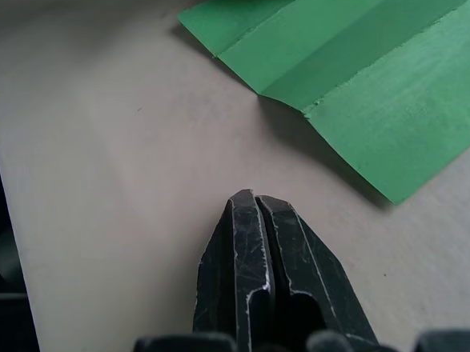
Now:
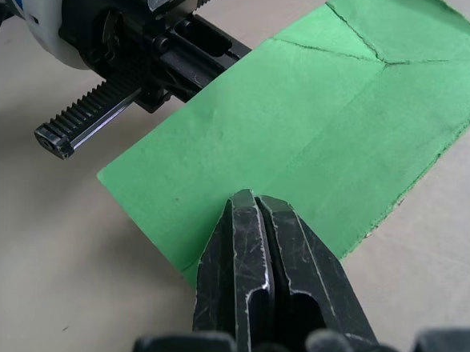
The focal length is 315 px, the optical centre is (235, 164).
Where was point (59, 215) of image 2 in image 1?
[110, 52]
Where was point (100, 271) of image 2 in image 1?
[161, 75]
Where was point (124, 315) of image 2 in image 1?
[187, 95]
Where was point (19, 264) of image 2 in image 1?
[86, 86]
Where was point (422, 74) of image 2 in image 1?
out of view
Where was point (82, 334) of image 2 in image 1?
[156, 112]
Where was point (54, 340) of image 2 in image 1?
[135, 119]
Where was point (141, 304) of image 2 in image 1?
[200, 85]
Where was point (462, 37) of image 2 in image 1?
out of view
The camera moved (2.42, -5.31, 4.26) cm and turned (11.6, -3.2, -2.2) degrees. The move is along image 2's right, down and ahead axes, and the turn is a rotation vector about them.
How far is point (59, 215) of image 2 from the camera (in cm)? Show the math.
Same point in image 1: (110, 52)
Lens distortion: small
With the camera's turn undone = (110, 52) rotated by (-11.6, 3.2, 2.2) degrees = (138, 117)
Parallax in y = 117 - 215 = -98 px
Pixels from centre = 117 - 164 = -47 px
Depth = (focal length * move down - pixels from centre * move ahead) / parallax = (315 * (-5.31) - (-47) * 4.26) / (-98) = (-1672.65 - (-200.22)) / (-98) = -1472.43 / (-98) = 15.0 cm
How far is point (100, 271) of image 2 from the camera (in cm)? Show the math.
Same point in image 1: (161, 75)
Lens distortion: small
With the camera's turn undone = (161, 75) rotated by (-11.6, 3.2, 2.2) degrees = (184, 139)
Parallax in y = 139 - 271 = -132 px
Pixels from centre = 139 - 164 = -25 px
Depth = (focal length * move down - pixels from centre * move ahead) / parallax = (315 * (-5.31) - (-25) * 4.26) / (-132) = (-1672.65 - (-106.5)) / (-132) = -1566.15 / (-132) = 11.9 cm
